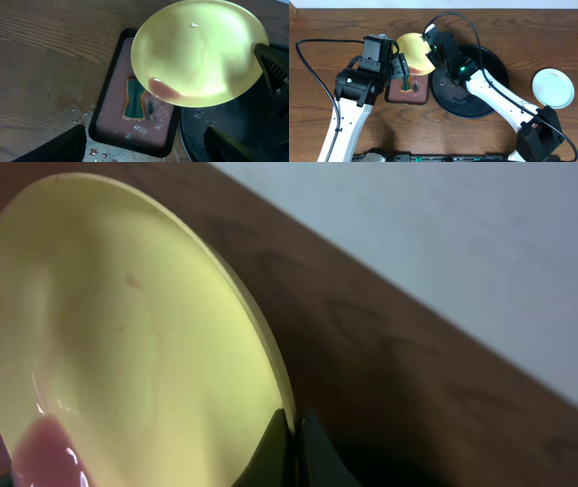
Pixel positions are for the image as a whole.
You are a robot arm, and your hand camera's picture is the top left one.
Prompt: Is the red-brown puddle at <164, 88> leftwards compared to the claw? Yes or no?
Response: no

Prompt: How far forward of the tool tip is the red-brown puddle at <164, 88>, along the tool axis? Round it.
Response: roughly 14 centimeters

